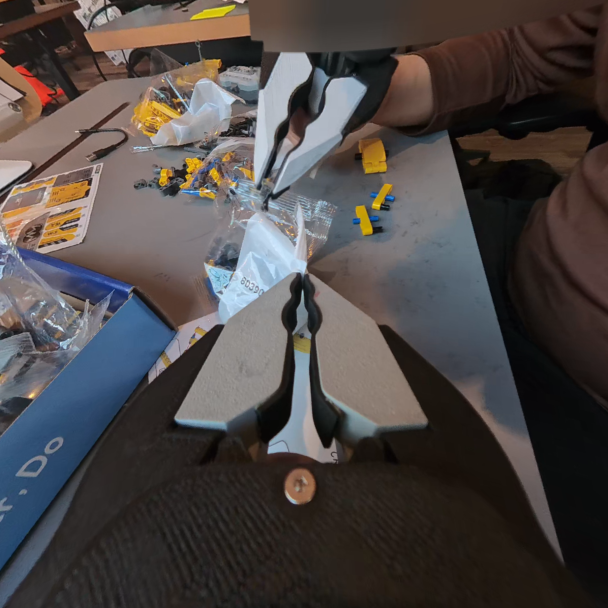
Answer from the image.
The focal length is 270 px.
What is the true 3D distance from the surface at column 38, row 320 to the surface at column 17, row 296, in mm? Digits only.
23
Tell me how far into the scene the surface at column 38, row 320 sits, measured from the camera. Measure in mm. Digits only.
160
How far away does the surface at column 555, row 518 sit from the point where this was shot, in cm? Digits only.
21
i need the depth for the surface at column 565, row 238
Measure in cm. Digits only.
23
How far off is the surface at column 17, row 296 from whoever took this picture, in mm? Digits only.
164
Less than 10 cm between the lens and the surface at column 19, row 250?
No.
